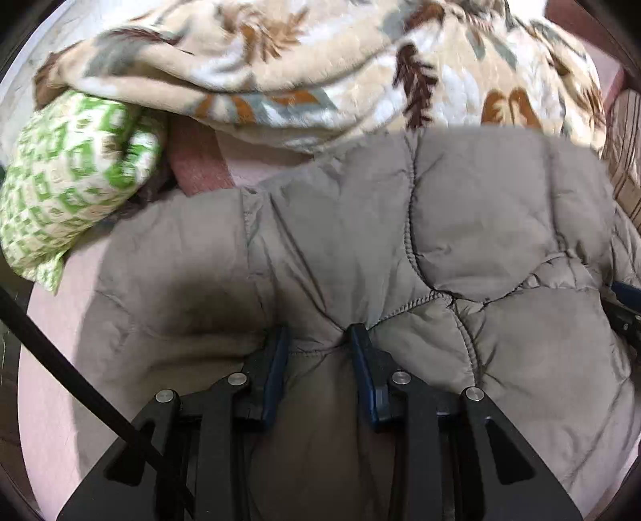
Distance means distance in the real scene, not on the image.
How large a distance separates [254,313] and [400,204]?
0.100 meters

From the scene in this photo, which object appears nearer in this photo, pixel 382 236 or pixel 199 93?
pixel 382 236

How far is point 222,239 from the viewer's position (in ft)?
0.435

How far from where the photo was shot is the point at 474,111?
8.28 inches

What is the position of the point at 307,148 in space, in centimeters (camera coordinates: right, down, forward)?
(-1.3, -12.5, 23.8)

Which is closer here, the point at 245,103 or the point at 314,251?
the point at 314,251

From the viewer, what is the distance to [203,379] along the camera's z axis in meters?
0.091

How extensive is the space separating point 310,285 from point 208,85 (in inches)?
8.02

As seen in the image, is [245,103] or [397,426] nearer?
[397,426]

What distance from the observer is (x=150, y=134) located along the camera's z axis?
7.87 inches

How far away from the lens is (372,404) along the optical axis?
6.9cm

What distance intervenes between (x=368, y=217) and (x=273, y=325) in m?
0.076

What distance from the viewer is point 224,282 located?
0.119 metres

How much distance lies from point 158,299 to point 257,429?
0.090m

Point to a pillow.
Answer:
(72, 180)

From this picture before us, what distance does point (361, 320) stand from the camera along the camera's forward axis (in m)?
0.106

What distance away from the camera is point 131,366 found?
90mm

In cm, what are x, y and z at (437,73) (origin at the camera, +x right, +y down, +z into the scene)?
(13.4, -21.9, 19.0)
